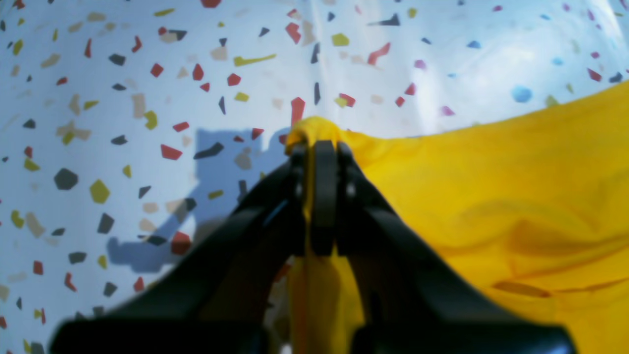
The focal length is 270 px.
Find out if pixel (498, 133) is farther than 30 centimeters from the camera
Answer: nope
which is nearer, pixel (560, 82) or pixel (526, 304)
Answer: pixel (526, 304)
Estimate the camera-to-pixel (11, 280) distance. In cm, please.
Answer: about 16.2 centimeters
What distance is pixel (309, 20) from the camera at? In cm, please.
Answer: about 19.2 centimeters
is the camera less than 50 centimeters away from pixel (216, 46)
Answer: yep
